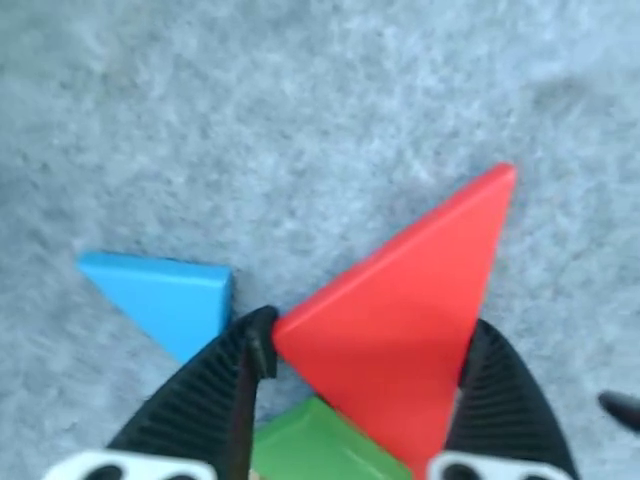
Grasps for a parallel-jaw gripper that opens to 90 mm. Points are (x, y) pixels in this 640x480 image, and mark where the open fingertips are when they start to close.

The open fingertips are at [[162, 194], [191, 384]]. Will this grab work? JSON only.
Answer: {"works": true}

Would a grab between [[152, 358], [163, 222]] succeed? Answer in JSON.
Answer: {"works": true}

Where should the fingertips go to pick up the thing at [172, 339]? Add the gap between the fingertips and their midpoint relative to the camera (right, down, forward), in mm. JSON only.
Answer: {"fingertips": [[171, 182], [173, 392]], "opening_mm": 59, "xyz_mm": [-39, 14, 111]}

